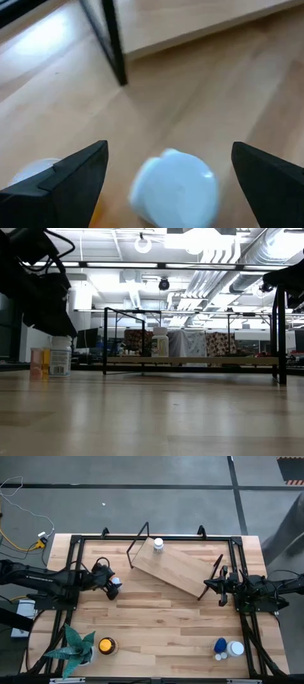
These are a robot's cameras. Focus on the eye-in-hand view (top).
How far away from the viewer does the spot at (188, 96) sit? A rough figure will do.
~23 cm

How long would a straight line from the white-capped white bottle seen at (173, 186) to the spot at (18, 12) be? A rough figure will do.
~30 cm

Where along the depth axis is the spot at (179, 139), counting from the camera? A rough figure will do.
~20 cm

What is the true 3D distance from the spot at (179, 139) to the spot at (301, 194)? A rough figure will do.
~14 cm

